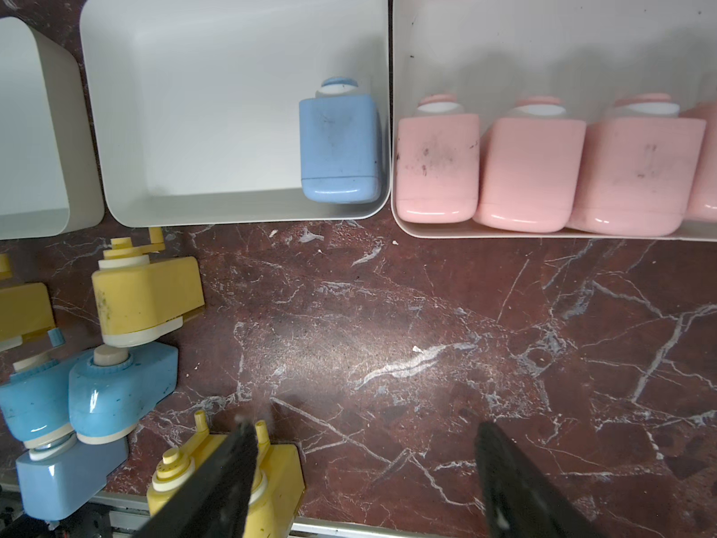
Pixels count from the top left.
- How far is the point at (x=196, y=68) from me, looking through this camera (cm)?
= 29.1
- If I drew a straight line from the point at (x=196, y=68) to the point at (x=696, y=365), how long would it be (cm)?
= 51.7
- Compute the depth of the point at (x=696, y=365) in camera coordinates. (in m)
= 0.255
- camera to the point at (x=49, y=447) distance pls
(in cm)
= 31.9
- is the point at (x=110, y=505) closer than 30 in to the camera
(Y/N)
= Y
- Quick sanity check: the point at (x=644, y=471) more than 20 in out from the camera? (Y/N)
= N
